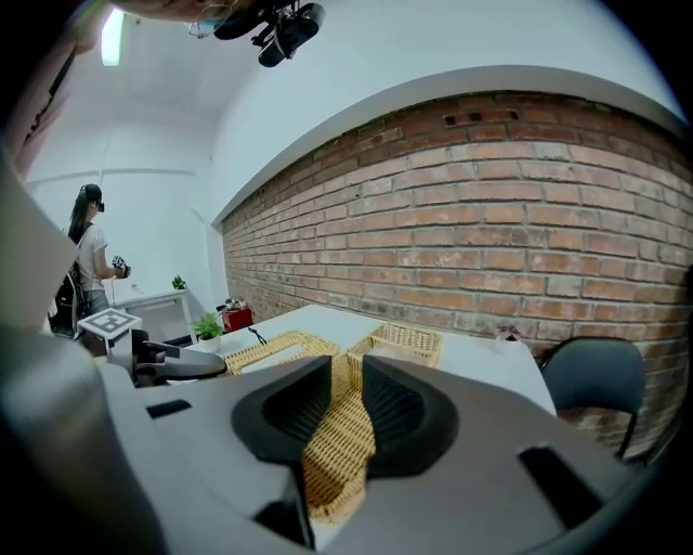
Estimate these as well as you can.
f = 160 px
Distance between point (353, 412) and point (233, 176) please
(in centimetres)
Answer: 140.4 centimetres
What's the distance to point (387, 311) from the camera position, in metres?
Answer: 0.525 metres
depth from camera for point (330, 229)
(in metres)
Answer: 0.627 metres
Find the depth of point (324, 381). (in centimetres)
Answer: 9.6 centimetres
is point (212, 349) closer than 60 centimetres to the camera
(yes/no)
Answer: yes
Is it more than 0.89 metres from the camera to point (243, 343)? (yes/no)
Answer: no
